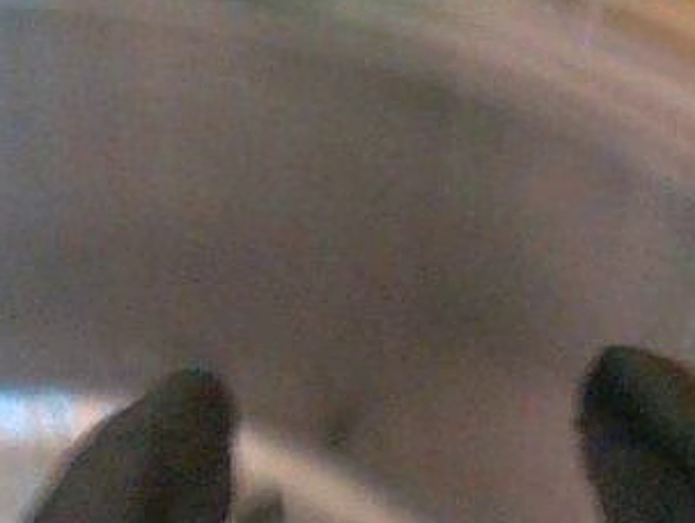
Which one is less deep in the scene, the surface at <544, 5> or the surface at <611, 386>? surface at <611, 386>
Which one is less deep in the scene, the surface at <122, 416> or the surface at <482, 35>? surface at <122, 416>
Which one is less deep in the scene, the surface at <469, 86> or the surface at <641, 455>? surface at <641, 455>
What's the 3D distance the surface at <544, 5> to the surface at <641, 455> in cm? 21.0
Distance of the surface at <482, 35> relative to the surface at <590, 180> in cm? 5.1
